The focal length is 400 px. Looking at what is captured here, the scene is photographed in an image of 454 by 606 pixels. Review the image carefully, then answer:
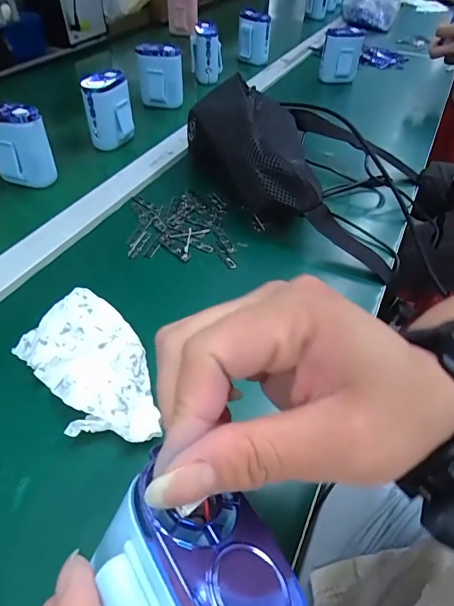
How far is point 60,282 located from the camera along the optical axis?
362 millimetres

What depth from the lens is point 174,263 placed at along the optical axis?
391 mm

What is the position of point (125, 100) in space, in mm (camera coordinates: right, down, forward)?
(-135, -270, 532)

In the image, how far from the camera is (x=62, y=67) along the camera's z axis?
84.8cm

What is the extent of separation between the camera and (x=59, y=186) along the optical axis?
52.3 centimetres

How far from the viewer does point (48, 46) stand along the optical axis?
82.3 centimetres

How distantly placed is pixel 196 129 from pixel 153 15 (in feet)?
2.386

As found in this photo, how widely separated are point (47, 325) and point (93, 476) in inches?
4.82

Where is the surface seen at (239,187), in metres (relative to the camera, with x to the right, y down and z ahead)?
(0.014, -0.125, 0.428)

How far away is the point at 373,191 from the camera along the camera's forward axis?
1.640 ft

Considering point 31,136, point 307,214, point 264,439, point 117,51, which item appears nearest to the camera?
point 264,439

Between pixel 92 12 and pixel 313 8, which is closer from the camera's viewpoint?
pixel 92 12

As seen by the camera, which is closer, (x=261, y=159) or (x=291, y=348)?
(x=291, y=348)

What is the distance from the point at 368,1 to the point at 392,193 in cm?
91.1

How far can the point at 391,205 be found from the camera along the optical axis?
18.60 inches

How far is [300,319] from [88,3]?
98.5 centimetres

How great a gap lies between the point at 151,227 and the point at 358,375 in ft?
1.113

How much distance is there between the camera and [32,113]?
427 millimetres

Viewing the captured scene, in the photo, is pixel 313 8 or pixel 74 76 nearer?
pixel 74 76

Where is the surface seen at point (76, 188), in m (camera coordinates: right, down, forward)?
(-0.205, -0.156, 0.541)

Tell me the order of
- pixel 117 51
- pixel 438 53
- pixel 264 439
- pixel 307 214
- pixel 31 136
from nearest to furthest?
pixel 264 439, pixel 307 214, pixel 31 136, pixel 438 53, pixel 117 51

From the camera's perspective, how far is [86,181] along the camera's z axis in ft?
1.807

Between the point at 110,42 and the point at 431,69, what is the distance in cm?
70.7
